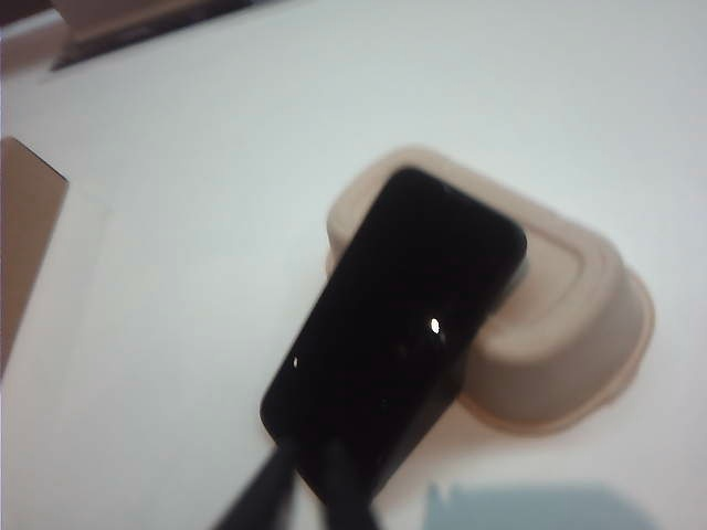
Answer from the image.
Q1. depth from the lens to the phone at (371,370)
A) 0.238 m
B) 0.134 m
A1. A

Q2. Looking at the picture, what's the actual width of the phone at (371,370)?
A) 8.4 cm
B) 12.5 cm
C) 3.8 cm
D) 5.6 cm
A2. A

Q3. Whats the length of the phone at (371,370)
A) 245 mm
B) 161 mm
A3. B

